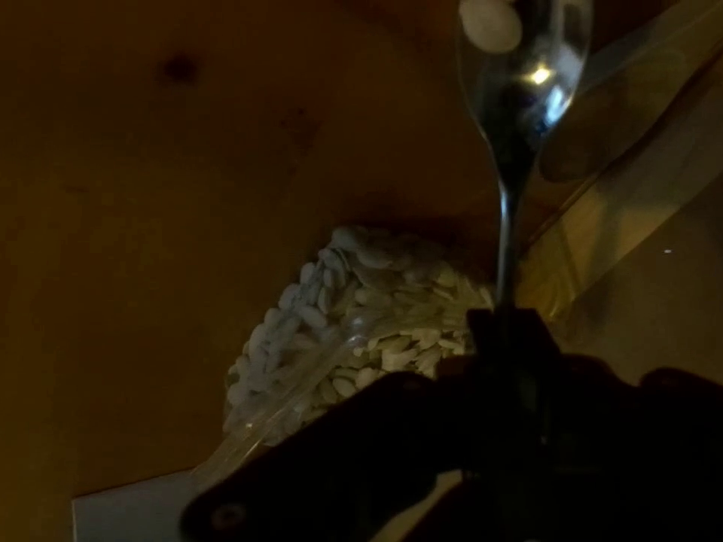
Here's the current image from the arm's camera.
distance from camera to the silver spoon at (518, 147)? 14.3 centimetres.
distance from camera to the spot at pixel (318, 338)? 25.3 centimetres.
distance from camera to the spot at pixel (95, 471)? 38.6 centimetres.
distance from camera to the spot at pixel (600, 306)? 26.5 centimetres.
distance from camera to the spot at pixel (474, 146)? 23.9 centimetres.
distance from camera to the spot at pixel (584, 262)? 27.4 centimetres.
